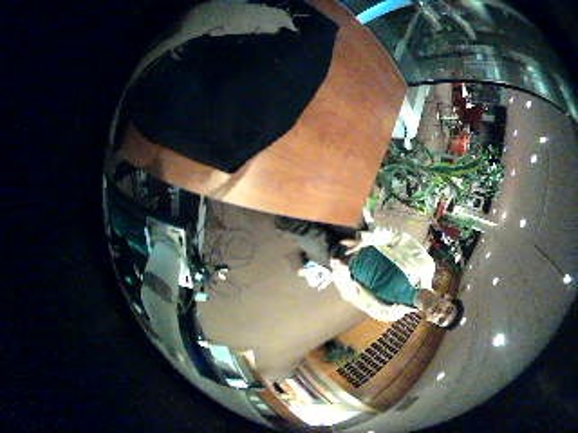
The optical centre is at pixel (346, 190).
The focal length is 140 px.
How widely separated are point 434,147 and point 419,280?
3.432 m

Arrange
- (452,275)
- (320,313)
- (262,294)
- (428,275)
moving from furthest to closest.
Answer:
(452,275)
(320,313)
(262,294)
(428,275)

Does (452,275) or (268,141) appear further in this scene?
(452,275)

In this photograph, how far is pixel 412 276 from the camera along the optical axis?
24.45 inches

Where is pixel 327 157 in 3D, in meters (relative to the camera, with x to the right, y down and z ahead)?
(-0.046, -0.080, 0.322)

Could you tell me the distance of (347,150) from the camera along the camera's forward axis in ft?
1.164

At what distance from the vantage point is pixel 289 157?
0.859 ft

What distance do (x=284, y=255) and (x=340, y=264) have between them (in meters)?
0.796

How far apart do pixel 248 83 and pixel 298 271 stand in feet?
5.053

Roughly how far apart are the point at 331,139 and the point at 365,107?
0.156 m

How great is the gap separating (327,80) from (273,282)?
1632mm

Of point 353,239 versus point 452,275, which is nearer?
point 353,239

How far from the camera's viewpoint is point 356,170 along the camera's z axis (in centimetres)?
39.6

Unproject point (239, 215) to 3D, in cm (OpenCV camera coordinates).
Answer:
(-78.6, 18.2, 81.8)

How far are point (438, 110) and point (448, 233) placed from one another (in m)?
2.892

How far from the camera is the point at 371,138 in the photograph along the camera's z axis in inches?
15.72

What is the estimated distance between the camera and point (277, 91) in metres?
0.203

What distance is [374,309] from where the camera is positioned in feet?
1.975

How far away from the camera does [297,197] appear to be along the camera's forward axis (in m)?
0.296

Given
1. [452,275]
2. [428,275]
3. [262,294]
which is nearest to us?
[428,275]

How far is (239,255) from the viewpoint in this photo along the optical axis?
853 millimetres

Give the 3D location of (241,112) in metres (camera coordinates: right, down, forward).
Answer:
(-0.184, -0.135, 0.175)

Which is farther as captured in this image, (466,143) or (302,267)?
(466,143)
